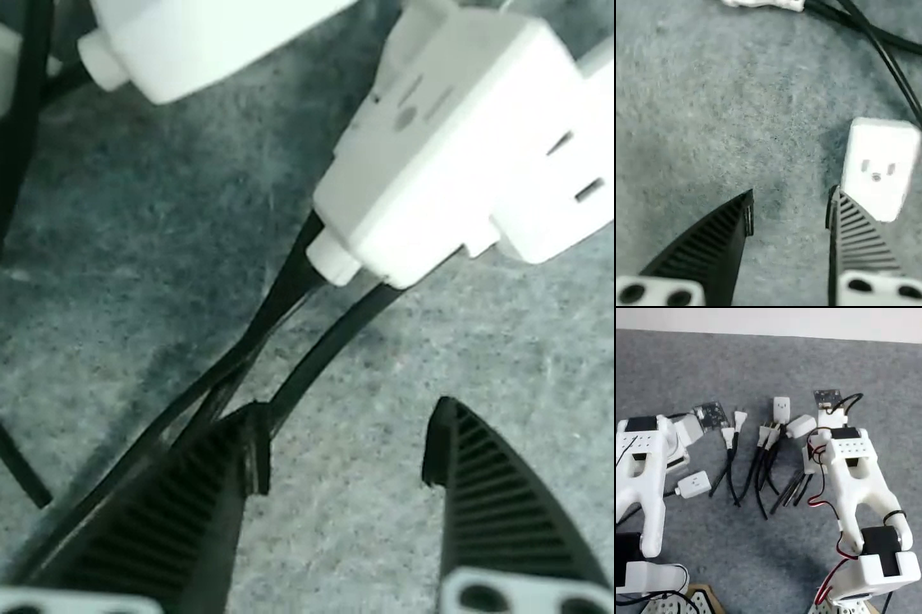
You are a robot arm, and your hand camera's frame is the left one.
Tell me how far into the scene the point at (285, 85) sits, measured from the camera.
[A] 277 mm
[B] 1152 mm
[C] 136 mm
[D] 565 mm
[C] 136 mm
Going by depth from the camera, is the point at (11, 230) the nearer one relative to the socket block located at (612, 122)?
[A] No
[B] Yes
[A] No
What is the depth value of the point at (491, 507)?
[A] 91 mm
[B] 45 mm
[A] 91 mm
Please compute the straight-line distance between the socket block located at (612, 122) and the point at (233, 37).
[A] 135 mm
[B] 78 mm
[B] 78 mm
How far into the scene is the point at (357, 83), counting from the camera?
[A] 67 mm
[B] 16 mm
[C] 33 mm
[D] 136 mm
[D] 136 mm
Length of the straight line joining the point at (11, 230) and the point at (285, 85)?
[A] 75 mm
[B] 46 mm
[A] 75 mm
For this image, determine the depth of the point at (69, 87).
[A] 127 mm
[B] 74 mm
[A] 127 mm
